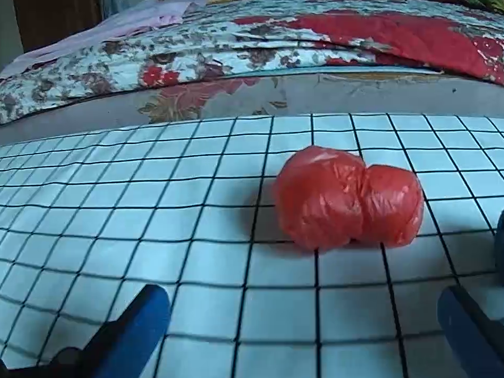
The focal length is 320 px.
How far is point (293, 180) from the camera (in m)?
0.191
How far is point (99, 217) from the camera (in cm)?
24.7
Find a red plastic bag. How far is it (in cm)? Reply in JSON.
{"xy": [331, 201], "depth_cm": 18.3}
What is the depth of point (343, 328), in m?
0.167
